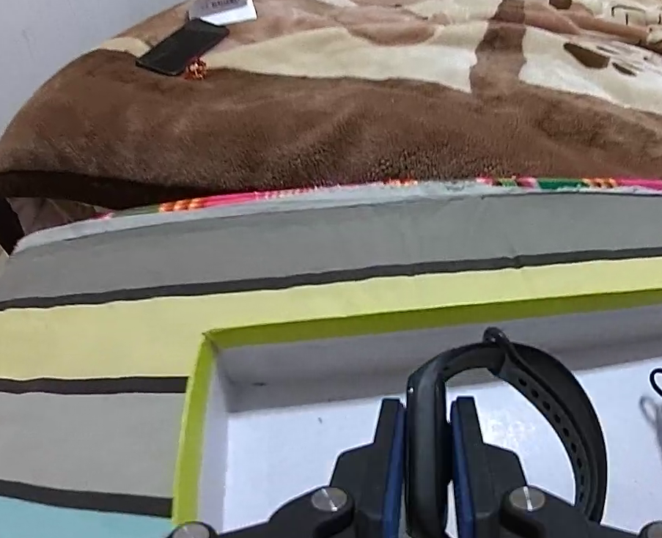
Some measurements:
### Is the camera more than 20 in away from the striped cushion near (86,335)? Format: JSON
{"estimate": false}

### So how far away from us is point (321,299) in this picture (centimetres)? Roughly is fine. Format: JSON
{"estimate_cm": 20}

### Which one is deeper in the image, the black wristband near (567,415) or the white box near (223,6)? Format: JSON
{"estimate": "white box"}

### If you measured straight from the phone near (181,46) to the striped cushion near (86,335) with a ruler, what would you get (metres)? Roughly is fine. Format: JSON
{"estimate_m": 0.57}

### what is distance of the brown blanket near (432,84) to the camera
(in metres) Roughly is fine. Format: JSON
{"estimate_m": 0.50}

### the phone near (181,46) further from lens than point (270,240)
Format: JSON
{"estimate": true}

